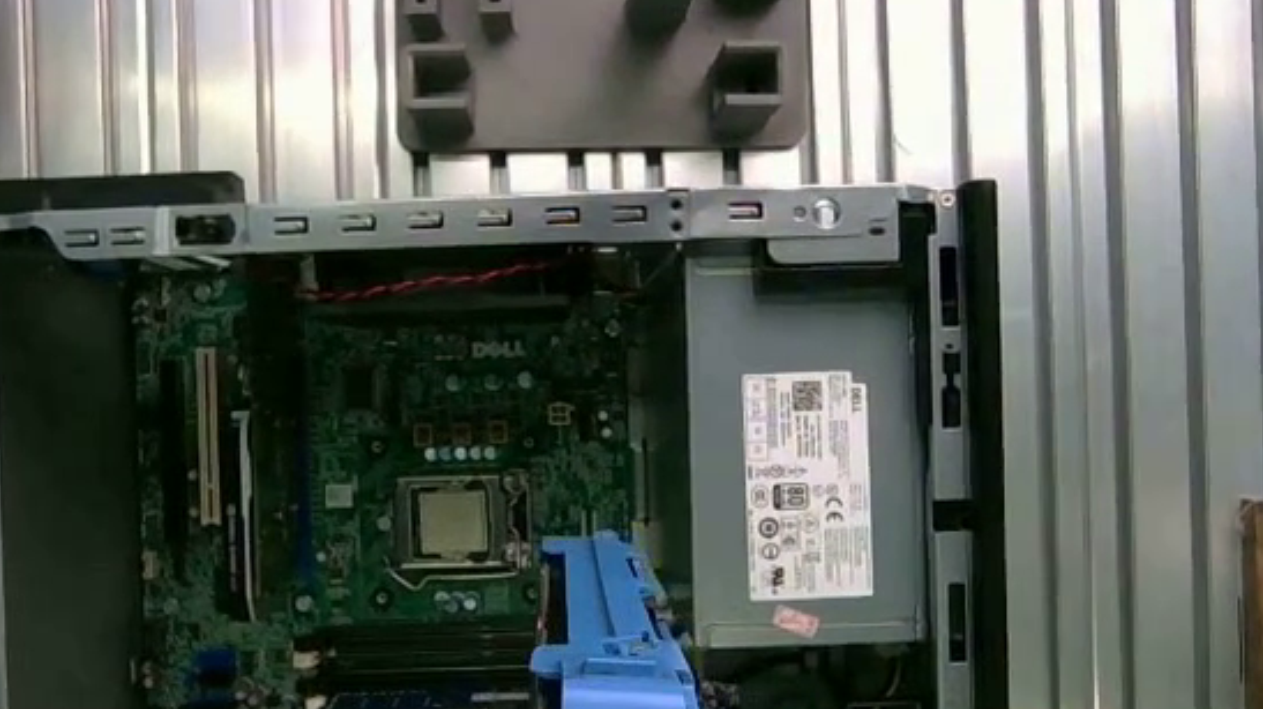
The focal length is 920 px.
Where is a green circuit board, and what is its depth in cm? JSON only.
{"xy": [354, 467], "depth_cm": 45.0}
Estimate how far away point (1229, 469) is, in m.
0.467
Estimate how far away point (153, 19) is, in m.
0.460
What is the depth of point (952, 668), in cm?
30.2
